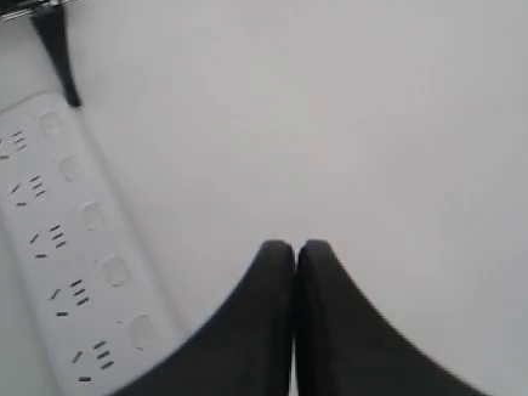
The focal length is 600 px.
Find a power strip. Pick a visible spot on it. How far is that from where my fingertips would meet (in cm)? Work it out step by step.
Where the fingertips would meet: pixel (295, 313), depth ≈ 12.0 cm
Power strip: pixel (40, 233), depth ≈ 39.2 cm
Forward = object depth - fingertip depth = 39.2 - 12.0 = 27.2 cm
Right of the fingertips ≈ -16.2 cm
Down from the fingertips ≈ 2.4 cm
Distance = sqrt(forward^2 + right^2 + down^2) = sqrt(27.2^2 + (-16.2)^2 + 2.4^2) = 31.7 cm
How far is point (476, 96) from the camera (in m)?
0.425
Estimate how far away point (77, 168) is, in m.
0.411
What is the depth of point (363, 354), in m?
0.074
